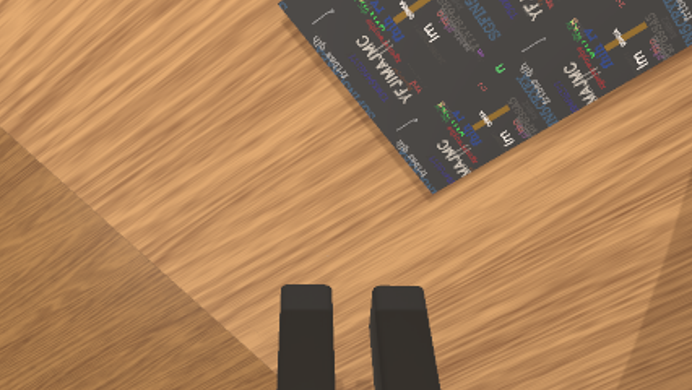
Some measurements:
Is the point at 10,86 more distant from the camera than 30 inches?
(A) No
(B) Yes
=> A
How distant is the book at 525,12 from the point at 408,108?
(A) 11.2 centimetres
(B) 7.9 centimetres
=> B
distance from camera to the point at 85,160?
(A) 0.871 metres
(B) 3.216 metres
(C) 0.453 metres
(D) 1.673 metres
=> C
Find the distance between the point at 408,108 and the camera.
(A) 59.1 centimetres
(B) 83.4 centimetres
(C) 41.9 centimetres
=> C
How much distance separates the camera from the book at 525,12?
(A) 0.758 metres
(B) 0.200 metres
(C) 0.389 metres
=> C
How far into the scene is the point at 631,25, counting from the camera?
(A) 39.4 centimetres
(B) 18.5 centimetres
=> A
